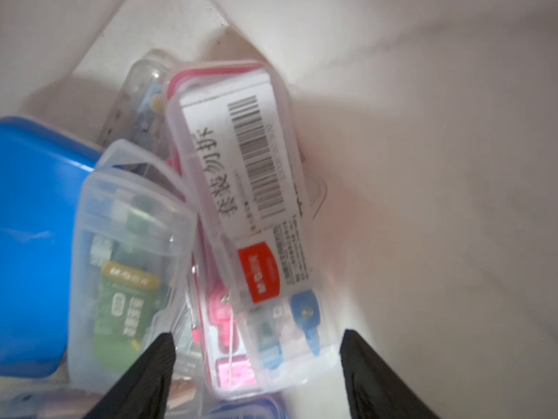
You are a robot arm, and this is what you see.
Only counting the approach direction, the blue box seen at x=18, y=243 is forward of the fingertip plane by 3.2 cm.
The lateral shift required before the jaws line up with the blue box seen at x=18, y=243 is 11.0 cm left.
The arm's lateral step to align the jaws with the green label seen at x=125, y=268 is 5.8 cm left.
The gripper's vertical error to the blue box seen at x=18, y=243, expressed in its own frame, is 2.5 cm up.
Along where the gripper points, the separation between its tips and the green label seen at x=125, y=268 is 2.5 cm.
